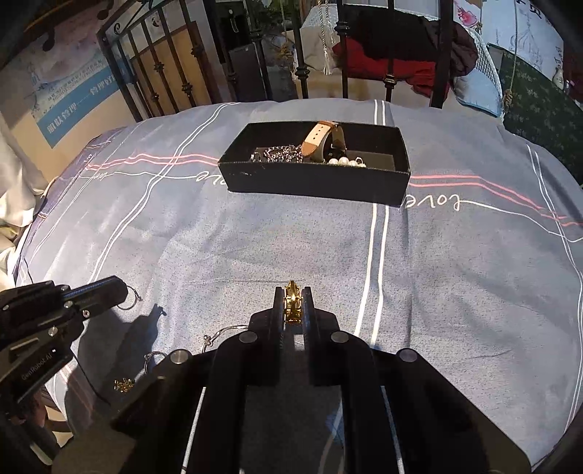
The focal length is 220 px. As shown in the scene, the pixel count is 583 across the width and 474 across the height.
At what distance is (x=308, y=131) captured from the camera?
26.5 centimetres

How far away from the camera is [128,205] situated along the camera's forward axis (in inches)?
10.61

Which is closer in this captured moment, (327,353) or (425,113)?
(327,353)

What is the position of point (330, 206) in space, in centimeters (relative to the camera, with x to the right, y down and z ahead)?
(3.9, -2.9, 22.0)

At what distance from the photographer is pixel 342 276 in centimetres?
17.3

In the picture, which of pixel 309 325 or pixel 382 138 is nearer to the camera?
pixel 309 325

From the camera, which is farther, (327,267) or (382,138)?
(382,138)

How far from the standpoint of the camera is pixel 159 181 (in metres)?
0.289

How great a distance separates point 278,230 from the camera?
0.212 metres

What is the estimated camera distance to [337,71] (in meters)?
0.880

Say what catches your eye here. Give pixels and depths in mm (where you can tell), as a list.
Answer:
- box (317,179): 211 mm
- gold ring (292,300)
- bed (456,274): 149 mm

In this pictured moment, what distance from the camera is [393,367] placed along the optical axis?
6.4 cm

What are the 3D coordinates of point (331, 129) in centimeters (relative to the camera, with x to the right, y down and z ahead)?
(4.2, -11.2, 21.4)

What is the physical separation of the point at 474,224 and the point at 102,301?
31.6 centimetres

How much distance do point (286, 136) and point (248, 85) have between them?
3.542ft

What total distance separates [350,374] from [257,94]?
4.723 feet

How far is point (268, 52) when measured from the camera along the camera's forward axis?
1.414 m

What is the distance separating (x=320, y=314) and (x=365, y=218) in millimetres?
132
